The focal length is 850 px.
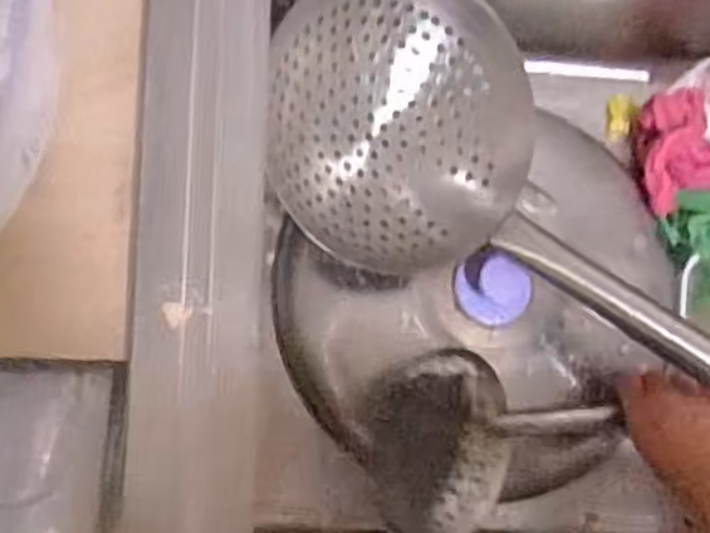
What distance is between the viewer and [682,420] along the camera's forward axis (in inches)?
23.17

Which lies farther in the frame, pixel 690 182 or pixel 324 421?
pixel 690 182

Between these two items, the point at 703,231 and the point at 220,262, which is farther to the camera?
the point at 703,231

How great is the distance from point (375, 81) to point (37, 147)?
0.30m

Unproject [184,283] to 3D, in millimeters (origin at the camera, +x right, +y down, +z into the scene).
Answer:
(-101, 11, 493)

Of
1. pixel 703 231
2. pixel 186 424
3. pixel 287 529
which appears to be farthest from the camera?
pixel 703 231

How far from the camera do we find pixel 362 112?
677 millimetres

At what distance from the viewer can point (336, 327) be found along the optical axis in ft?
2.21

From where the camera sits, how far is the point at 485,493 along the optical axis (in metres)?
0.64

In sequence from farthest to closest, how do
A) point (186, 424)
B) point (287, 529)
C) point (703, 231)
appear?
point (703, 231) > point (287, 529) > point (186, 424)

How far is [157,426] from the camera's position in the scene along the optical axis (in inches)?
19.02

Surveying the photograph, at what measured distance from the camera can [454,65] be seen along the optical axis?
0.68 meters

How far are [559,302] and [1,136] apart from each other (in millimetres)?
447

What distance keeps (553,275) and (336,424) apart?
0.20 meters

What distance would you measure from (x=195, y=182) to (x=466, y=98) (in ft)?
0.87

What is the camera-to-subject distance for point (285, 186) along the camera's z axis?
61.4cm

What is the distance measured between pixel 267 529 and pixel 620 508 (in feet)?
0.94

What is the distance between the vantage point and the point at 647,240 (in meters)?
0.73

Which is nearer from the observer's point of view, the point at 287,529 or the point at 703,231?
the point at 287,529

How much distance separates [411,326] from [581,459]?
0.582 feet

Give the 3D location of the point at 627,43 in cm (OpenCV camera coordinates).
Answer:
(22.5, -18.3, 75.9)

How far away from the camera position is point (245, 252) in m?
0.52

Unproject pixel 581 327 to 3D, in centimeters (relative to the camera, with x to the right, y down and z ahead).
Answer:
(17.7, 5.0, 69.1)
